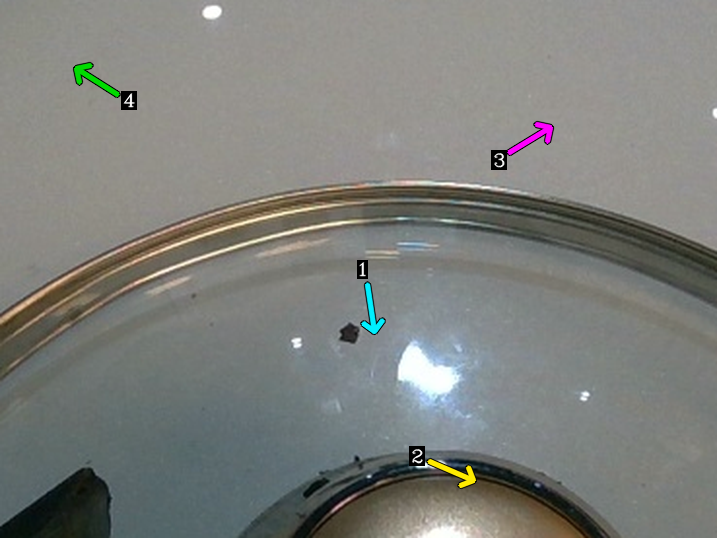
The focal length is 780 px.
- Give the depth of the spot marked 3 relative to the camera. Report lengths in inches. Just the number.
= 9.3
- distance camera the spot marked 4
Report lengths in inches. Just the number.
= 10.1
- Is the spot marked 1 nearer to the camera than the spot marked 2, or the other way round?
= spot marked 2
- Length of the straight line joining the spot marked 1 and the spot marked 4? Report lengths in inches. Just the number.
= 5.7
